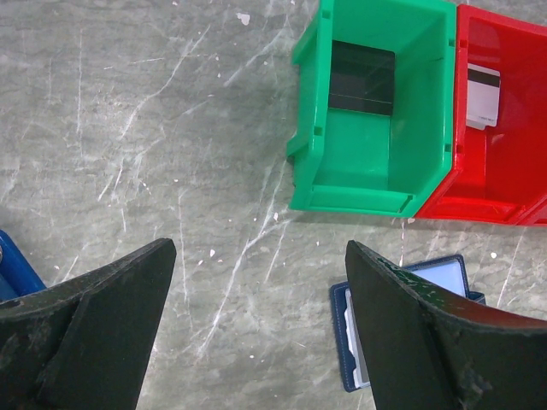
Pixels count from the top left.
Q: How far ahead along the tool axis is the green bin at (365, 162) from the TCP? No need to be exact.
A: 7 inches
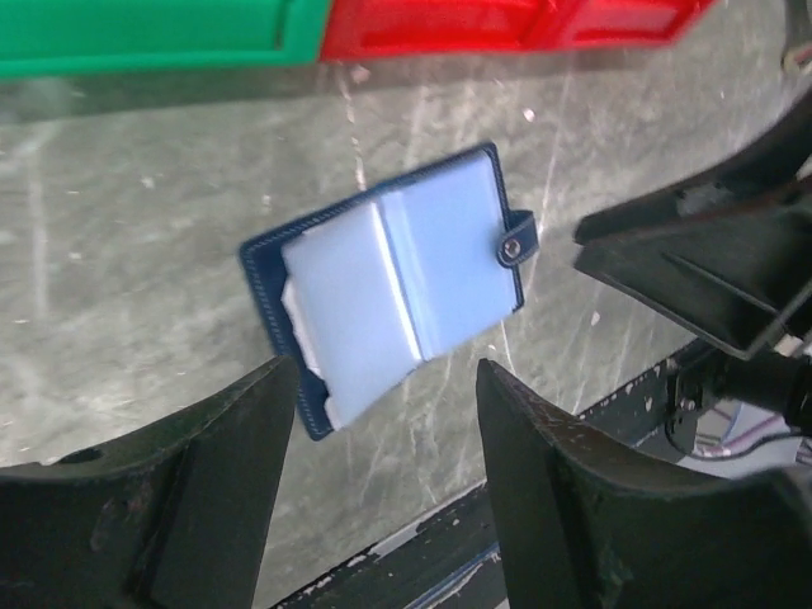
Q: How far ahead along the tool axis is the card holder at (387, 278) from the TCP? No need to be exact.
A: 4 inches
